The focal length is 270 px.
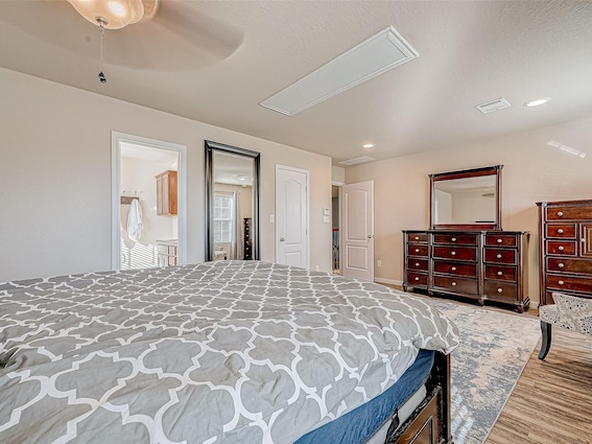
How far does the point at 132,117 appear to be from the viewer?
2940 millimetres

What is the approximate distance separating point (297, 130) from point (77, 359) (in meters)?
3.47

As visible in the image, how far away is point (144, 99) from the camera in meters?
2.83

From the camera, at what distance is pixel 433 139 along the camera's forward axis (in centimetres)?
408

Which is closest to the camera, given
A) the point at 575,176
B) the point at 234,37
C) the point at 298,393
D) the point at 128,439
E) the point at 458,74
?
the point at 128,439

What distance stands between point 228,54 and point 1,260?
8.20 feet

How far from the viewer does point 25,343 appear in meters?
0.77

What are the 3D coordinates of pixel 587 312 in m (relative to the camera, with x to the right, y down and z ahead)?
(2.15, 0.67, 1.99)

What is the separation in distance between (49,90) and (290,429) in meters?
3.34

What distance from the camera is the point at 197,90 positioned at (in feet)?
8.53

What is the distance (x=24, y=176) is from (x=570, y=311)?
4604mm

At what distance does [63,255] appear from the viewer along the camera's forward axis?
253cm

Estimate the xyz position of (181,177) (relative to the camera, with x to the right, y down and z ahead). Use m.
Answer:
(-1.38, -0.54, 3.29)

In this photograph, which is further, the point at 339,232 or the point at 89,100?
the point at 339,232

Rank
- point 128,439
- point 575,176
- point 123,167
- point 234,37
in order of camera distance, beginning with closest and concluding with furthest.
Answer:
1. point 128,439
2. point 234,37
3. point 575,176
4. point 123,167

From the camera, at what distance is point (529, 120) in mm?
3341

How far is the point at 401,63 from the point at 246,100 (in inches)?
59.4

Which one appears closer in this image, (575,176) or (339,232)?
(575,176)

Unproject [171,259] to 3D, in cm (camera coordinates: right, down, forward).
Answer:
(-191, 58, 421)

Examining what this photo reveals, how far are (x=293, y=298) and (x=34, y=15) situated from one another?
92.0 inches

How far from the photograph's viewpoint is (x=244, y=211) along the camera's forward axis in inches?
154

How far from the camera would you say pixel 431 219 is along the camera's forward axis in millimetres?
4605

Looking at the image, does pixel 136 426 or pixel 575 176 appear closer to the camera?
pixel 136 426
